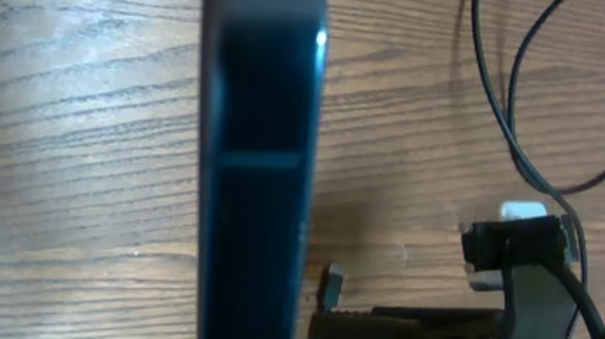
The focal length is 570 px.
Pixel [131, 13] — depth? 28.4 centimetres.
Estimate the camera's range to pixel [507, 37]. 43.8 centimetres.
What's the additional depth of pixel [507, 139] compared with pixel [39, 122]? 17.5 centimetres.
distance camera pixel [405, 113] 39.5 centimetres.
Answer this for the image: pixel [604, 181] closer to the camera than pixel [444, 215]? No.
What's the distance between pixel [131, 13] and pixel [507, 139]? 28.7 centimetres.
how far is pixel [39, 122] from pixel [444, 215] in real life 28.5 centimetres.
